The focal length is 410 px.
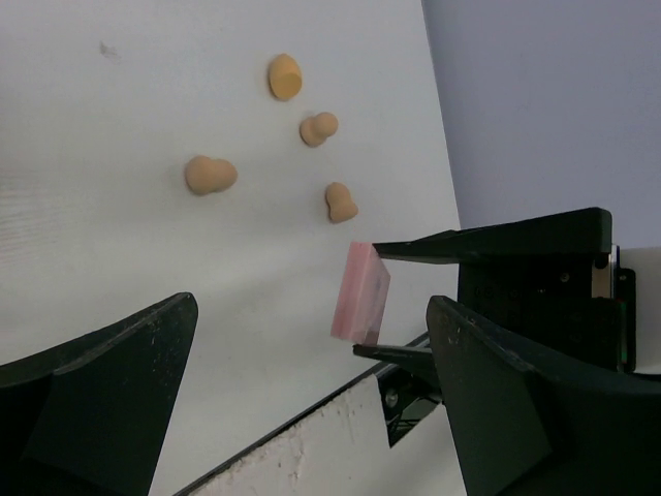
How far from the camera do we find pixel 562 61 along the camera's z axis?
0.688 metres

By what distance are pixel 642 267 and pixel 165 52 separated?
0.450 metres

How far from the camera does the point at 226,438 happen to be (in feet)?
1.451

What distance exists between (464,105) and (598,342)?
0.739 meters

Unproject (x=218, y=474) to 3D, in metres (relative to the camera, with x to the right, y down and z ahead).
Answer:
(-0.117, 0.240, 0.435)

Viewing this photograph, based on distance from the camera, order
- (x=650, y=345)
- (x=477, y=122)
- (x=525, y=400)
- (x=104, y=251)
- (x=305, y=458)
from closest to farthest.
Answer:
(x=525, y=400) → (x=650, y=345) → (x=104, y=251) → (x=305, y=458) → (x=477, y=122)

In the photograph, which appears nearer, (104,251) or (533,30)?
(104,251)

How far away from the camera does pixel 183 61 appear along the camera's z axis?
0.433 meters

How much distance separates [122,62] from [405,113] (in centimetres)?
47.3

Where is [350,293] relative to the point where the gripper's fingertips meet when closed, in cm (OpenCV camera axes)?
(1.8, 0.3, 5.4)

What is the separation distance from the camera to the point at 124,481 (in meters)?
0.098

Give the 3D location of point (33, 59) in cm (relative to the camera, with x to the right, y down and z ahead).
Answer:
(-25.0, -16.6, 34.0)

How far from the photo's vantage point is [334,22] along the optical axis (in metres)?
0.600

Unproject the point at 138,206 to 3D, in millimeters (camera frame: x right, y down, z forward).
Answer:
(-183, -47, 393)

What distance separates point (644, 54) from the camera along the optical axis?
0.612 metres

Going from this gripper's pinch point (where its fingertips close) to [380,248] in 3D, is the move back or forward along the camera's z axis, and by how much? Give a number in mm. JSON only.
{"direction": "forward", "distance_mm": 75}

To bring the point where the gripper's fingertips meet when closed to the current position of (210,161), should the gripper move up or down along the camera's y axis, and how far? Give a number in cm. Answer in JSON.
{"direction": "up", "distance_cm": 11.2}

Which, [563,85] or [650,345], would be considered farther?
[563,85]

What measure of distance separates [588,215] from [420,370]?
0.112 m

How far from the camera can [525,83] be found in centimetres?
73.5

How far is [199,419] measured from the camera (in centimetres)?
42.2

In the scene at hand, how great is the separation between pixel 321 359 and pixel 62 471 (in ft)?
1.579

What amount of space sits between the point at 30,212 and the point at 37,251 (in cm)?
3.3

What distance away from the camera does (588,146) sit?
0.687 metres

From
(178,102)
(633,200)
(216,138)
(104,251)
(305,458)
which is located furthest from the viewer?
(633,200)

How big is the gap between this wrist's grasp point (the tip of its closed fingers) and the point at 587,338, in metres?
0.140

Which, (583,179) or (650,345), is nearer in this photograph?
(650,345)
